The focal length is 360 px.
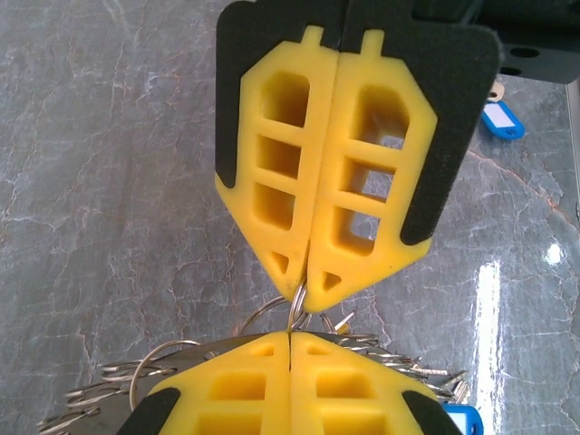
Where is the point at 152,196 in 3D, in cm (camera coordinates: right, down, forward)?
(-9.5, -1.6, 25.4)

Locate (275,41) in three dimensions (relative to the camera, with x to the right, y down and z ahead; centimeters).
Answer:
(-0.2, -3.3, 6.7)

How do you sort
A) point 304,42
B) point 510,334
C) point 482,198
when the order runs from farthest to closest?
1. point 482,198
2. point 510,334
3. point 304,42

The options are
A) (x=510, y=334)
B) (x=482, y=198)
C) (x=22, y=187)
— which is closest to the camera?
(x=510, y=334)

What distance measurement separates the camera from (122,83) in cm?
31.1

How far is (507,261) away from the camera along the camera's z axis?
0.213 metres

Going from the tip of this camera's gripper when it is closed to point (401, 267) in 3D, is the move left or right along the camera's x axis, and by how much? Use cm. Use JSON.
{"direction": "right", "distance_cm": 2.3}

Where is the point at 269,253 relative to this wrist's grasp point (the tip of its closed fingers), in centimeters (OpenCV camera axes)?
(-0.5, -2.6, -0.6)

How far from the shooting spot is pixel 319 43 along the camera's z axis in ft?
0.210

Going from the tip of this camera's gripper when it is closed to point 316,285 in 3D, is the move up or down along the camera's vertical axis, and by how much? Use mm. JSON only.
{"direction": "up", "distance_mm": 18}

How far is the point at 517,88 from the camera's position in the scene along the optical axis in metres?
0.271

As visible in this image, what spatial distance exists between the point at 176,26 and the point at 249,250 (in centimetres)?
24.8

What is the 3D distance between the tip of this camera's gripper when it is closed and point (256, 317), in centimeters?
11.7

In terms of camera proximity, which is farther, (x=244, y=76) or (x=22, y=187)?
(x=22, y=187)

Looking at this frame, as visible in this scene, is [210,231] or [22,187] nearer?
[210,231]

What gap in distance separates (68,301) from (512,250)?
0.912 feet

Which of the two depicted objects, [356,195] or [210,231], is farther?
[210,231]

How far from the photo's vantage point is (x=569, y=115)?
25.6 cm

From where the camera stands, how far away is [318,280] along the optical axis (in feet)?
0.283

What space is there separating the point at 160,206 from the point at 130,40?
194 millimetres

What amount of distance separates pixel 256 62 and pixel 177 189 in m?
0.199

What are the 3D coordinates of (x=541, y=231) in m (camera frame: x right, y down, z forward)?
(0.159, 0.008, 0.219)

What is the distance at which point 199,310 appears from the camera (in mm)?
215

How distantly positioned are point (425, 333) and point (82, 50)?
37.9cm

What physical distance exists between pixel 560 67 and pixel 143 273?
225 mm

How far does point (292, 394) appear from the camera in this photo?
0.062m

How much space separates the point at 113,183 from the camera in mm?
263
